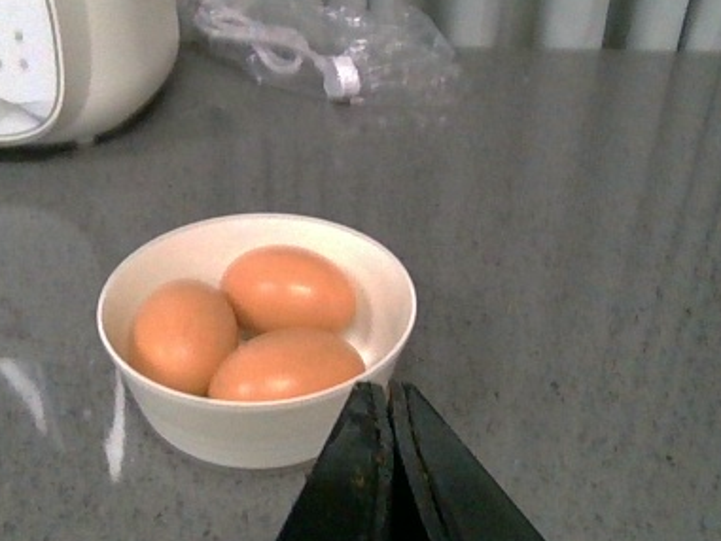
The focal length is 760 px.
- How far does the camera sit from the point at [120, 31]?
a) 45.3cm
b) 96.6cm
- a)
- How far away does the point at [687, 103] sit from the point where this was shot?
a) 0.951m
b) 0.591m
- b)
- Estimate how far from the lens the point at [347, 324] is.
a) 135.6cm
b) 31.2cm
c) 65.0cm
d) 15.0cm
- b)
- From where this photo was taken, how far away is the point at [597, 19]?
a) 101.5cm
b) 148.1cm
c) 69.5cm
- c)
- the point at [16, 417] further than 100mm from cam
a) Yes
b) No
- a)
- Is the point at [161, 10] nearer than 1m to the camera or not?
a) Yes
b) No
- a)
